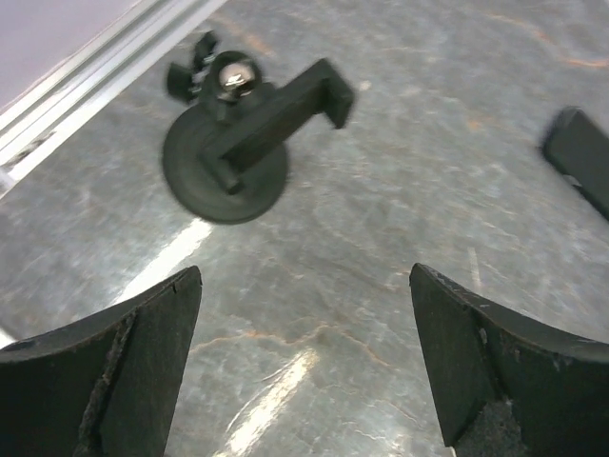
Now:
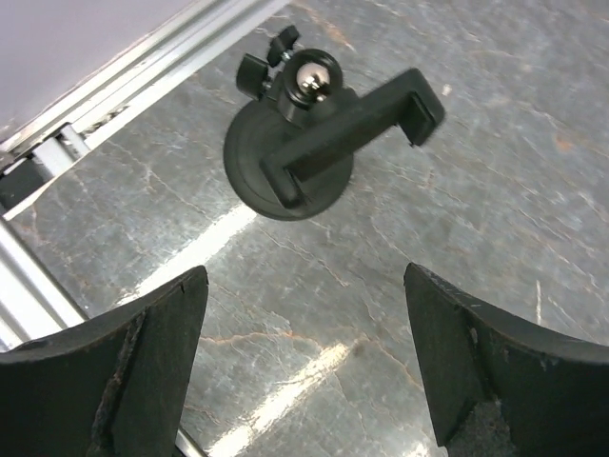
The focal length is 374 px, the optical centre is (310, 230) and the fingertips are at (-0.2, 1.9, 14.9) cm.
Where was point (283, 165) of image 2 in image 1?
[219, 155]
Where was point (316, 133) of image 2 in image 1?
[245, 124]
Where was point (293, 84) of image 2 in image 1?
[217, 84]
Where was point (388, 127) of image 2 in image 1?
[312, 115]
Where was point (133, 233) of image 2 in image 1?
[77, 259]
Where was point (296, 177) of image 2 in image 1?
[234, 167]
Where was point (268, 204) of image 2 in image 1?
[213, 210]
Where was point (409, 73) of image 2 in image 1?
[320, 63]
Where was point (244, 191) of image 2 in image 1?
[188, 200]
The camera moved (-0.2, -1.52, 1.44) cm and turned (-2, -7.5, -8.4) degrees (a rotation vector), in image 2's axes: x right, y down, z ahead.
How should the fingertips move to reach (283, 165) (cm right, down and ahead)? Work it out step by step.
Match in image 1: (219, 155)
Lens distortion: small
Corrected for the turn = (219, 155) rotated by (2, 7.5, 8.4) degrees = (281, 134)
Shift in y = 134 - 165 = -31 px
Pixels from centre = 134 - 230 = -96 px
Depth = (focal length · move down - pixels from centre · move ahead) / shift = (374 · (-1.52) - (-96) · 1.44) / (-31) = (-568.48 - (-138.24)) / (-31) = -430.24 / (-31) = 13.9 cm
Right of the camera = (x - centre x) · depth / focal length = (283 - 310) · 13.9 / 374 = -1.0 cm
Down from the camera = (y - centre y) · depth / focal length = (165 - 230) · 13.9 / 374 = -2.4 cm
From the fingertips = (right, down, depth) - fingertips = (-1.0, -2.4, 13.9) - (-0.2, 1.9, 14.9) = (-0.8, -4.3, -1.0) cm
Would closing now pinch that exact spot? no
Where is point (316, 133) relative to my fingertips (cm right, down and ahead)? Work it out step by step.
Match in image 1: (245, 124)
Lens distortion: small
Corrected for the turn = (245, 124) rotated by (2, 7.5, 8.4) degrees = (311, 106)
Shift in y = 106 - 133 = -27 px
Pixels from centre = 106 - 230 = -124 px
Depth = (focal length · move down - pixels from centre · move ahead) / shift = (374 · (-1.52) - (-124) · 1.44) / (-27) = (-568.48 - (-178.56)) / (-27) = -389.92 / (-27) = 14.4 cm
Right of the camera = (x - centre x) · depth / focal length = (316 - 310) · 14.4 / 374 = 0.2 cm
Down from the camera = (y - centre y) · depth / focal length = (133 - 230) · 14.4 / 374 = -3.7 cm
From the fingertips = (right, down, depth) - fingertips = (0.2, -3.7, 14.4) - (-0.2, 1.9, 14.9) = (0.4, -5.6, -0.5) cm
Would closing now pinch that exact spot? no
